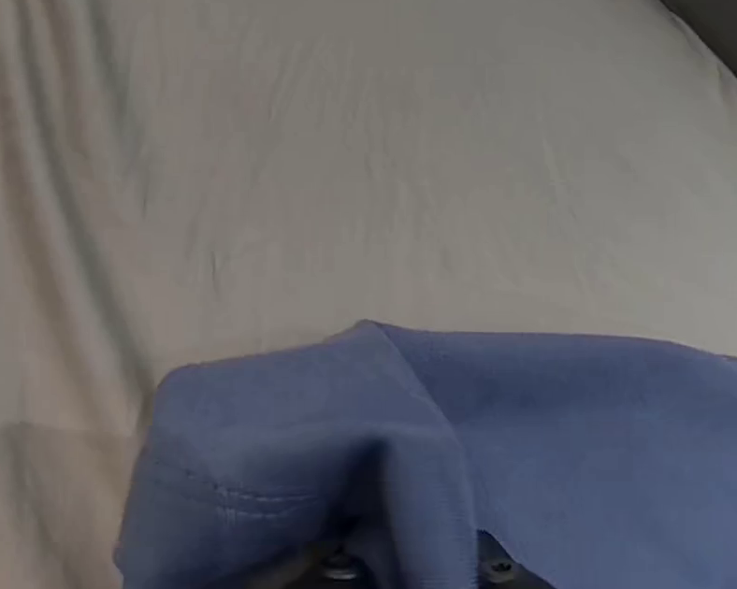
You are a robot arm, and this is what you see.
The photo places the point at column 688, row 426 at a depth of 173 mm.
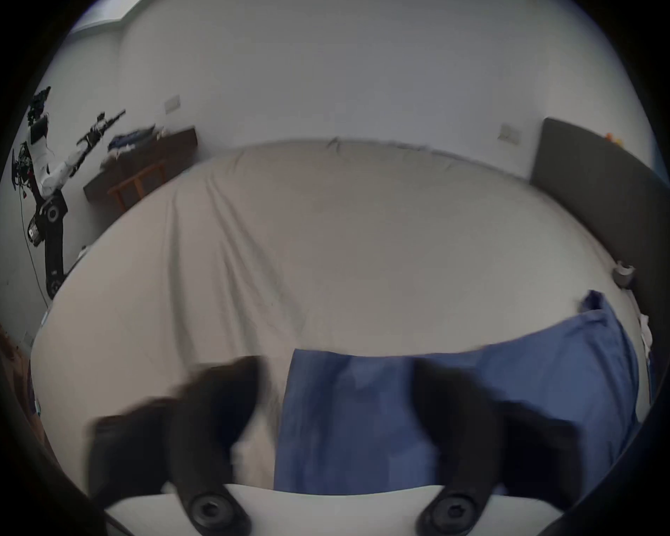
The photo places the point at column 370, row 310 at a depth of 190 mm.
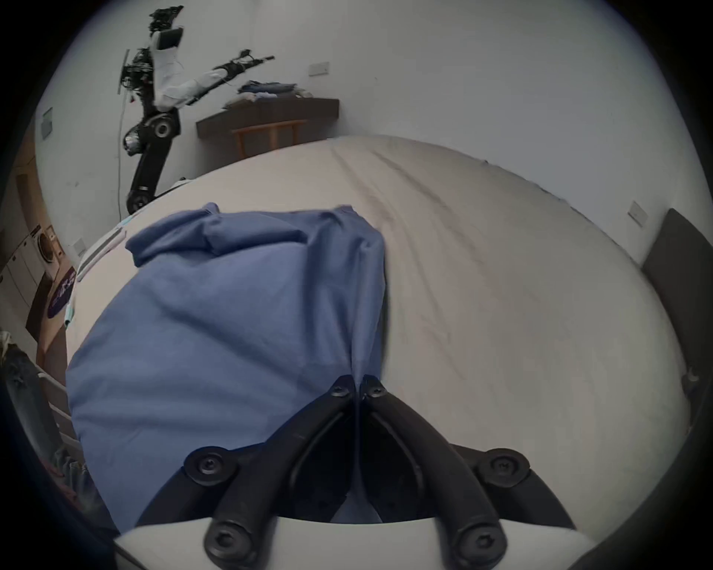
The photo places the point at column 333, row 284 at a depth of 170 mm.
